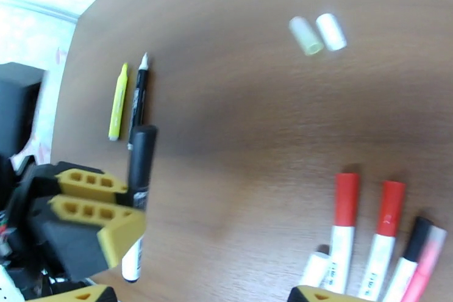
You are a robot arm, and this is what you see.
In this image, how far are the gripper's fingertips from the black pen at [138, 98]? About 292 mm.
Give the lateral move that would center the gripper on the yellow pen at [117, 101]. Left 139 mm.
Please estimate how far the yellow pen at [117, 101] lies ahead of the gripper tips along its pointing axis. About 307 mm.
